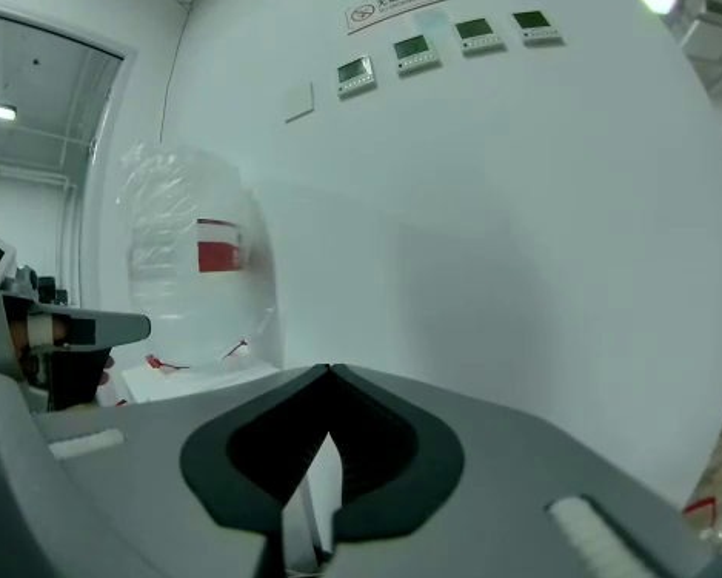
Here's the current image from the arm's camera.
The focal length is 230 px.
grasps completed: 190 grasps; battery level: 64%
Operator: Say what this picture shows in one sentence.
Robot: It shows a close wrist-level view past a grey gripper towards a wall with small control panels and a plastic-wrapped bundle beside it.
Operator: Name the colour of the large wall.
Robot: White
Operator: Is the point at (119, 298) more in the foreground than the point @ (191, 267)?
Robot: nope
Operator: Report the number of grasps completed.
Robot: 190 grasps
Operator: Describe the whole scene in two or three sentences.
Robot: A grey gripper with a dark opening fills the bottom of the view, facing a plain white wall. Several small control panels with screens are mounted high on the wall, and a large plastic-wrapped bundle with a red and white label stands to the left. An opening at the far left shows another bright indoor space, and part of a second gripper-like device is visible near it.
